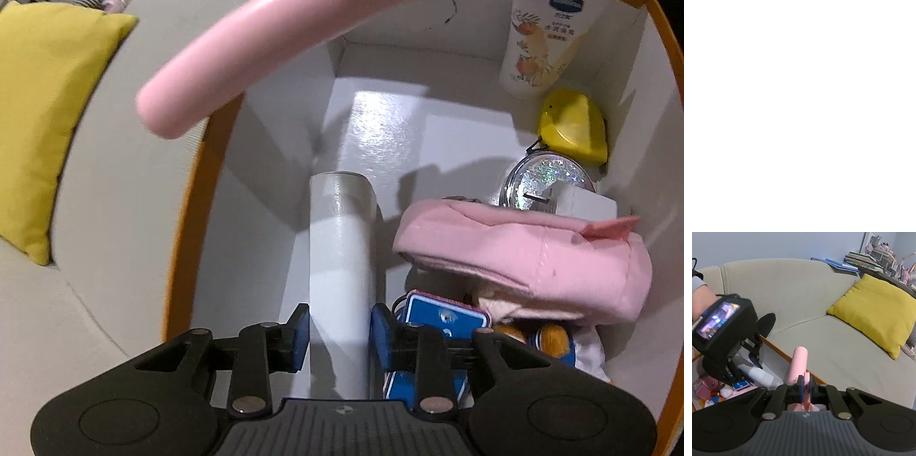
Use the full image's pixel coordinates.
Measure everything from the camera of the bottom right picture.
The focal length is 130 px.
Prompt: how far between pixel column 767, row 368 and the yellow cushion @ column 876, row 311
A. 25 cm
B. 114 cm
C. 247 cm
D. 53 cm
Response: D

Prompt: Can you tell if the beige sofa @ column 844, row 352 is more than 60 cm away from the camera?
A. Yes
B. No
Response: B

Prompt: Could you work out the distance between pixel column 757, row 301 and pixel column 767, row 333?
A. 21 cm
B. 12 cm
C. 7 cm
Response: B

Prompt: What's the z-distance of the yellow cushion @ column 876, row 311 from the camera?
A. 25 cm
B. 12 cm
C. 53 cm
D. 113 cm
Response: C

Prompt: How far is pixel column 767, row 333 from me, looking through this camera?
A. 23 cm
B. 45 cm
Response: B

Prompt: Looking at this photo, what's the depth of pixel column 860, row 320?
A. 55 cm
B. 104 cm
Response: A

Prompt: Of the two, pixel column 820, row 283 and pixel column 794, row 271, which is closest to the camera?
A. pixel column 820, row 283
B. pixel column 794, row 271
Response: B

